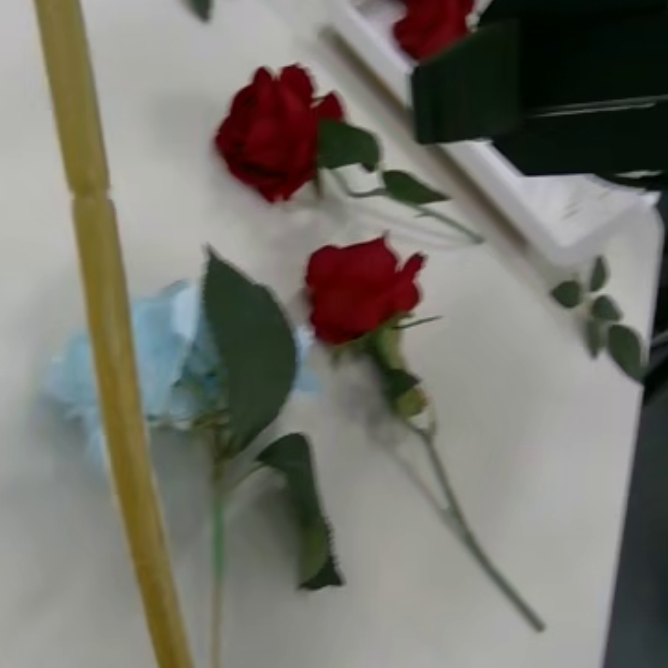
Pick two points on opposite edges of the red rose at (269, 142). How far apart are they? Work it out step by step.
Real size ~ 8.1 cm
Edges: (243, 179), (312, 83)
Size in the image = sqrt((312 - 243)**2 + (179 - 83)**2) = 118 px
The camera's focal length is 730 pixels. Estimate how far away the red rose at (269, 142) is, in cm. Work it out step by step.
Depth = focal length * real size / size in the image = 730 * 8.1 / 118 = 50.1 cm
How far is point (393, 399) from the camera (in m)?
0.48
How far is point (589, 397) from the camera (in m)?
0.69
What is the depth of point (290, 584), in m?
0.41
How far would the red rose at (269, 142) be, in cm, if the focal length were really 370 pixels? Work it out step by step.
Depth = focal length * real size / size in the image = 370 * 8.1 / 118 = 25.4 cm
